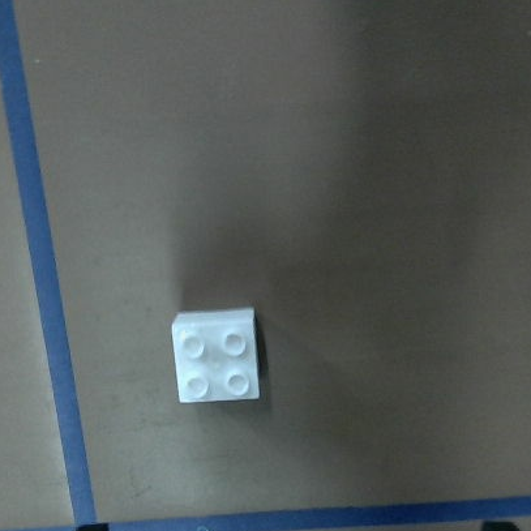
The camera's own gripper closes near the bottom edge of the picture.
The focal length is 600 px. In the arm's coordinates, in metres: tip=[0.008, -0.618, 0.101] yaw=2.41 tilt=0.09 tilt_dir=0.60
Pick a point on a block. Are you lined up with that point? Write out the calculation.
Block: pixel (219, 356)
Spot straight below the gripper: (287, 401)
Offset right in the picture ≈ -0.026 m
Offset up in the picture ≈ 0.025 m
Picture right, in the arm's axes = (cos(yaw), sin(yaw)) = (cos(2.41), sin(2.41)) = (-0.744, 0.668)
Picture up, in the arm's axes = (-sin(yaw), cos(yaw)) = (-0.668, -0.744)
Move = offset right · picture right + offset up · picture up = -0.026 · (-0.744, 0.668) + 0.025 · (-0.668, -0.744) = (0.003, -0.036) m
Goal = tip + move = (0.008, -0.618) + (0.003, -0.036) = (0.011, -0.654) m
Length of the move = √(0.003² + (-0.036)²) = 0.036 m
Lined up (within 0.02 m)? 0.036 ≥ 0.02, so no
